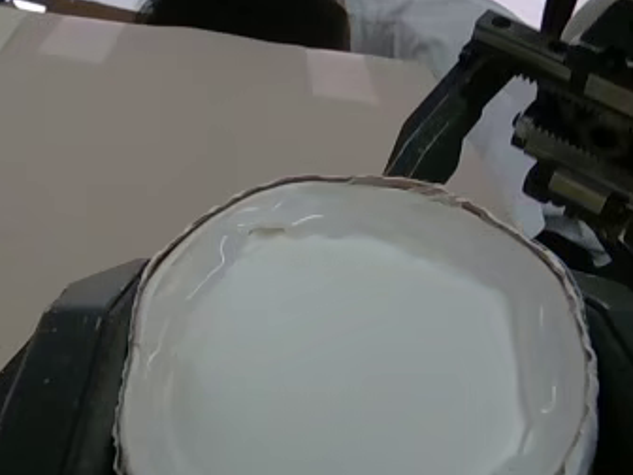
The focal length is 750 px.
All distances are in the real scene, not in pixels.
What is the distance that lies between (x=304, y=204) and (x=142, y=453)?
1.49 inches

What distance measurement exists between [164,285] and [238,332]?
0.010 metres

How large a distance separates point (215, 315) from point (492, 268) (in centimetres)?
3.2

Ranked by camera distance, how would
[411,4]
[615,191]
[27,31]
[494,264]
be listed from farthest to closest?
[411,4], [27,31], [615,191], [494,264]

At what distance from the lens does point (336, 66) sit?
0.718 metres

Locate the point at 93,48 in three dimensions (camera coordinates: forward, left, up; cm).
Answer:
(62.3, 19.1, 16.2)

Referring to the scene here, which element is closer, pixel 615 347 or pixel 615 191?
pixel 615 347

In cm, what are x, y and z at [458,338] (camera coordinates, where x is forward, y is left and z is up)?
(8.0, -1.5, -1.1)

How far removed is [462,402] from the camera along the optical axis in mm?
74

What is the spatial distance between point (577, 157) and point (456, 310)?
0.152 m

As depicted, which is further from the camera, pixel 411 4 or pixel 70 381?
pixel 411 4

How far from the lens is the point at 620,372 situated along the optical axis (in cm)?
7.4

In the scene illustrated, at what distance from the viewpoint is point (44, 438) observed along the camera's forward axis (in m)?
0.062

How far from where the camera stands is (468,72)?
22.4 cm

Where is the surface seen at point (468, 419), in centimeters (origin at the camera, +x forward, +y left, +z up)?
(7.3, -1.4, -1.8)

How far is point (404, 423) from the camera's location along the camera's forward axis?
73 millimetres

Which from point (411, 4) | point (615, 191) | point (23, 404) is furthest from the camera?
point (411, 4)

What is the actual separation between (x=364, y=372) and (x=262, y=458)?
14 mm

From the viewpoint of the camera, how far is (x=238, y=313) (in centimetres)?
8.2

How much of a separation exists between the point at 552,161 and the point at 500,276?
15.0cm

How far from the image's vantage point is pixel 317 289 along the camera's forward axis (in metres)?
0.085

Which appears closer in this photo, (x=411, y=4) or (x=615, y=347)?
(x=615, y=347)

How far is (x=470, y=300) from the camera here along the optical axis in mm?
83
